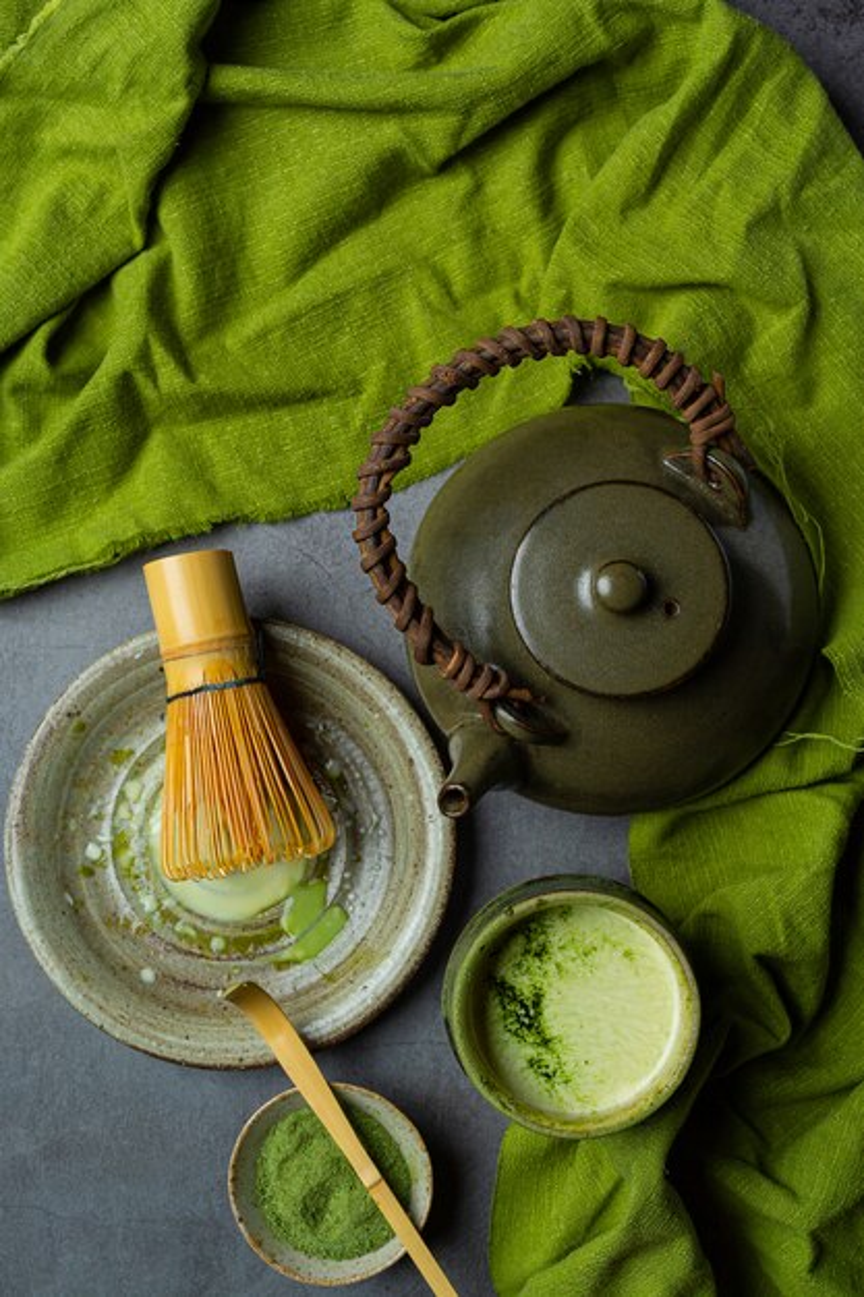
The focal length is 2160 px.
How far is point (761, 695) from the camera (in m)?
0.696
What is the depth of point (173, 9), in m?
0.745
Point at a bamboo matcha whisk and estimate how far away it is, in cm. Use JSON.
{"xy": [224, 732], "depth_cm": 74.4}
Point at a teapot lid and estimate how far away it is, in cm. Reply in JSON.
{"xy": [620, 589], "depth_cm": 64.3}
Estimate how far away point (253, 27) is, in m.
0.777
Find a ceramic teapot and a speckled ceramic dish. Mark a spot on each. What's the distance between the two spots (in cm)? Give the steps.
Ceramic teapot: pixel (595, 587), depth: about 65.1 cm
Speckled ceramic dish: pixel (260, 1223), depth: about 77.5 cm
Difference across the image: about 25.1 cm
Depth difference = 77.5 - 65.1 = 12.4 cm
Distance = sqrt(difference across the image^2 + depth difference^2) = sqrt(25.1^2 + 12.4^2) = 28.0 cm
